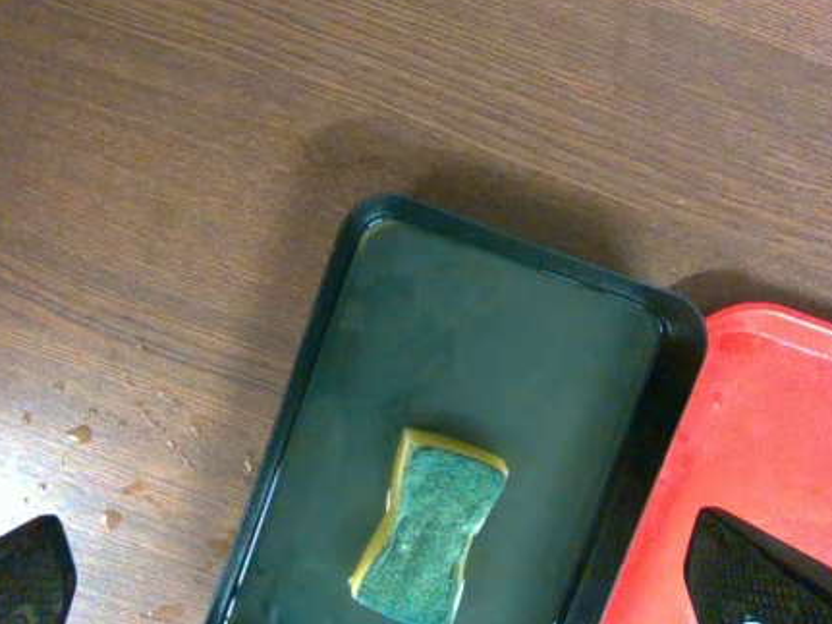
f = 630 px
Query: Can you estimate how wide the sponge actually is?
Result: about 4.8 cm
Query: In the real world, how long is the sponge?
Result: about 10.0 cm
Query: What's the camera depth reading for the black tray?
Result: about 34.2 cm
